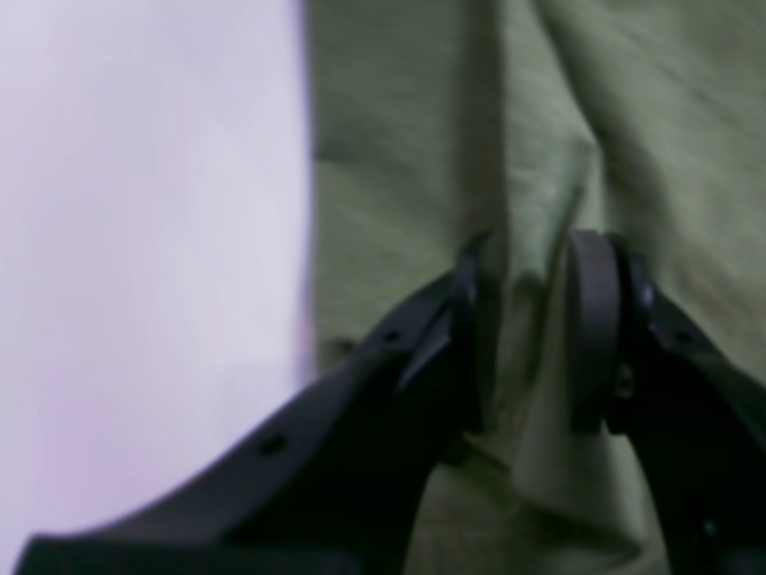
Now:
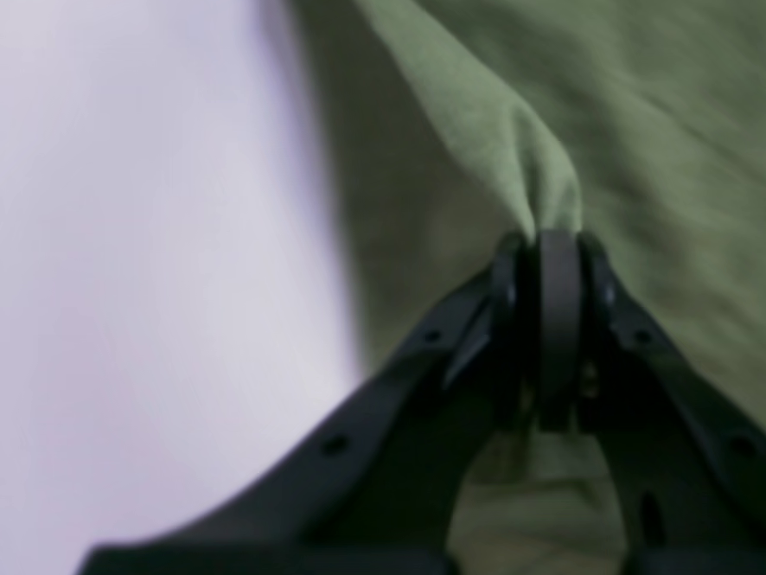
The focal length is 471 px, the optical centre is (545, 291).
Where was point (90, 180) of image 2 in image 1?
out of view
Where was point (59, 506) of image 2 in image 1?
out of view
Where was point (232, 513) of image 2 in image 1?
on the gripper
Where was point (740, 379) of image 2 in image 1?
hidden
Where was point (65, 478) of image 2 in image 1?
out of view
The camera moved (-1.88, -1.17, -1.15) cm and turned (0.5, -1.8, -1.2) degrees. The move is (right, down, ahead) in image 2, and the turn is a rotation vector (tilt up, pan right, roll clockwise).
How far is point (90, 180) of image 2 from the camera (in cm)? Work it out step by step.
In image 1: out of view, so can't triangulate
Estimated depth ≈ 17.6 cm
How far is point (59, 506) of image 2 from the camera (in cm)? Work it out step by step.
In image 1: out of view, so can't triangulate
Estimated depth ≈ 19.0 cm
